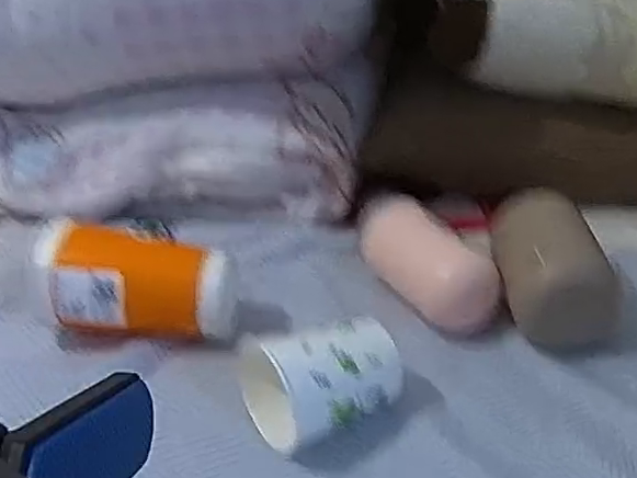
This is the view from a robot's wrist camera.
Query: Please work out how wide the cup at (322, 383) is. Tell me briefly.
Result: For the cup at (322, 383), the width is 0.063m.
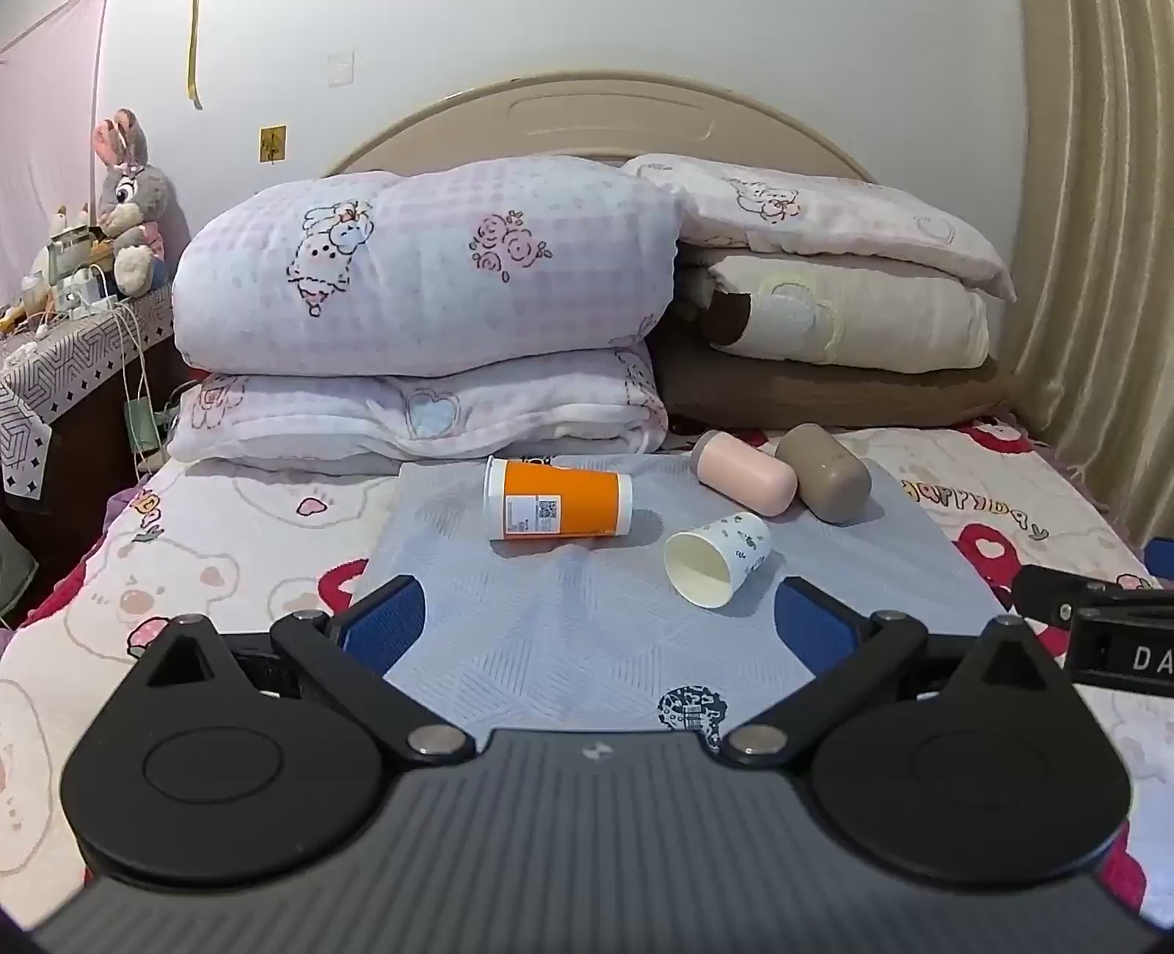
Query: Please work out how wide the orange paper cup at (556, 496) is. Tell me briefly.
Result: For the orange paper cup at (556, 496), the width is 0.065m.
